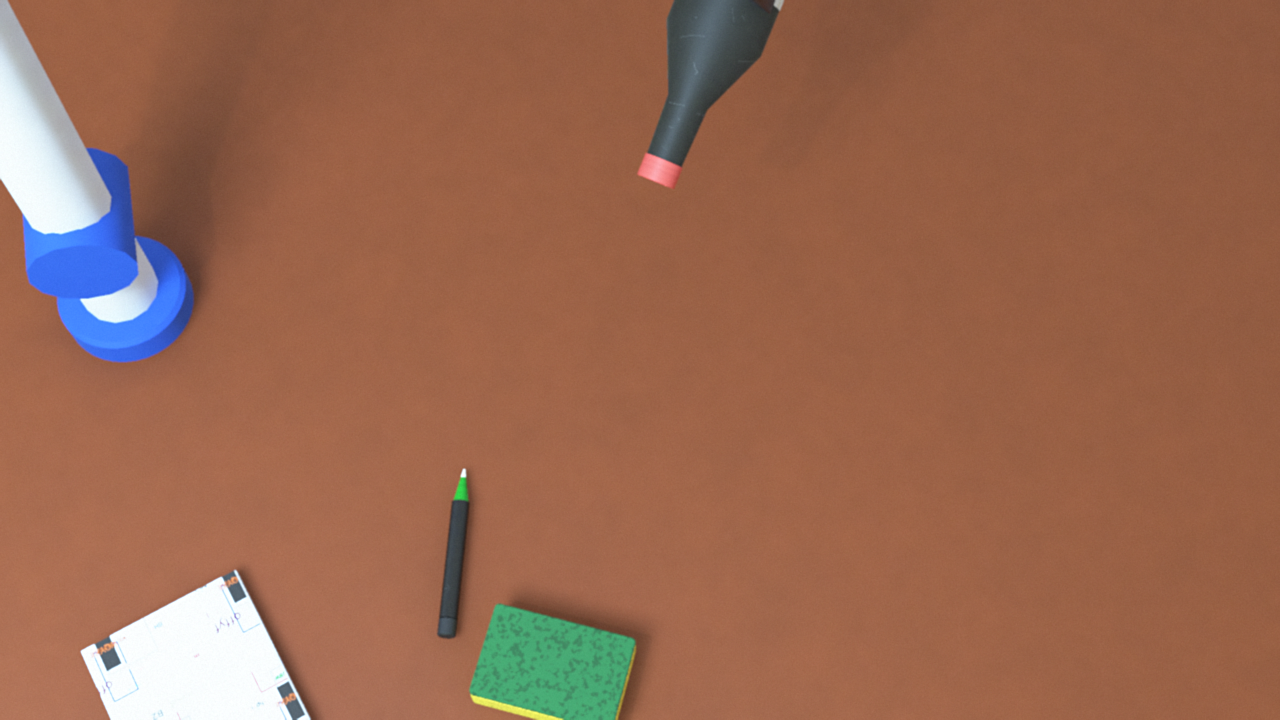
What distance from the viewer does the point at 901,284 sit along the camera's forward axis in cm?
141.0

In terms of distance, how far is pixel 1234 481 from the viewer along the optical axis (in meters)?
1.333

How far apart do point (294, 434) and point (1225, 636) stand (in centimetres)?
78.3

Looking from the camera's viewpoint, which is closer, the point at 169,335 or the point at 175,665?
the point at 175,665

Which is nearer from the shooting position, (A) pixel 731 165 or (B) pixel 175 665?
(B) pixel 175 665

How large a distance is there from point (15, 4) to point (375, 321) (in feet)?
1.655

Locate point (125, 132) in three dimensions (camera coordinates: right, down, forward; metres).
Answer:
(-0.478, -0.211, 1.474)

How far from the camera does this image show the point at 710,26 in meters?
1.147

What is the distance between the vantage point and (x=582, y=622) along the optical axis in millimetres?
1279

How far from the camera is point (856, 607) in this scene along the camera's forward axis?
1.285m

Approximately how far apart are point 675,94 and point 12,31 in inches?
18.03

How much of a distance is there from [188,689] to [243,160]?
0.494m

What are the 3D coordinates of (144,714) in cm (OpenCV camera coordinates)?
(-38.4, 27.5, 123.2)

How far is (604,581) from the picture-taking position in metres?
1.293

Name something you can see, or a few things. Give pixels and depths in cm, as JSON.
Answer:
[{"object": "sponge", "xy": [551, 667], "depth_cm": 123.1}]

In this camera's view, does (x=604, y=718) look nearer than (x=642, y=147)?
Yes

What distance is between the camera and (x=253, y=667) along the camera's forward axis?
4.093 feet

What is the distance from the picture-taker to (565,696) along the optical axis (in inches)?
48.08
